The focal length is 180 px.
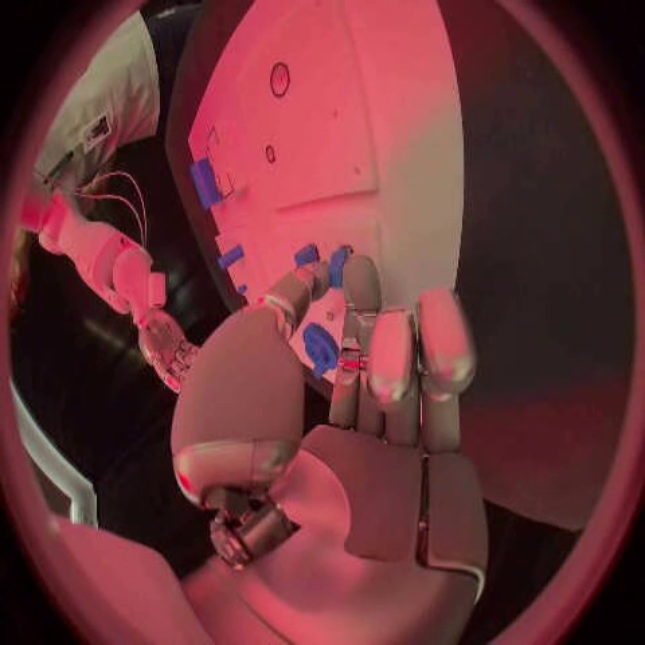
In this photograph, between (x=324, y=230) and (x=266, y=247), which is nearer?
(x=324, y=230)

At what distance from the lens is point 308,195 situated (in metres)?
0.130

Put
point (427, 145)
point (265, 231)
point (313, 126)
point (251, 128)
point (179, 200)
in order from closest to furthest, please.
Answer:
point (427, 145) < point (313, 126) < point (251, 128) < point (265, 231) < point (179, 200)

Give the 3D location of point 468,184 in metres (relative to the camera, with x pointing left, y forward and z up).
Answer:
(-0.078, 0.069, 0.060)

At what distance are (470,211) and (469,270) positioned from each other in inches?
1.21

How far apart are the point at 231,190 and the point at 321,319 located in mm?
162

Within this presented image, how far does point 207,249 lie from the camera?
0.432 meters

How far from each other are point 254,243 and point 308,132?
15.2 cm

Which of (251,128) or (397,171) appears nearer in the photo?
(397,171)

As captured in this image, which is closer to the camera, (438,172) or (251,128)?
(438,172)

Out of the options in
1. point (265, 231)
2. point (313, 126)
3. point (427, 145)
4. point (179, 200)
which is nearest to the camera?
point (427, 145)

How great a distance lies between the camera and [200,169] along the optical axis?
7.48 inches

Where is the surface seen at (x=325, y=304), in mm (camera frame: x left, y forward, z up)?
(-2, 197, 16)

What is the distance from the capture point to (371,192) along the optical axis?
105 millimetres

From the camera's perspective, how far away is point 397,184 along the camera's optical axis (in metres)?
0.093

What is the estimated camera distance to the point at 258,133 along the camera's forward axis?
123mm

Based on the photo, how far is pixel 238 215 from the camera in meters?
0.223

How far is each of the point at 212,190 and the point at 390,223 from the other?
0.250m

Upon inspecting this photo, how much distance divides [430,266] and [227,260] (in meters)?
0.246

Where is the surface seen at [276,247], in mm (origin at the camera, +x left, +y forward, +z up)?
(55, 201, 70)

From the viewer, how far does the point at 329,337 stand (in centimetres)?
21.8

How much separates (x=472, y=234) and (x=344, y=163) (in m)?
0.086

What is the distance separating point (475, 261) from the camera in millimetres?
87
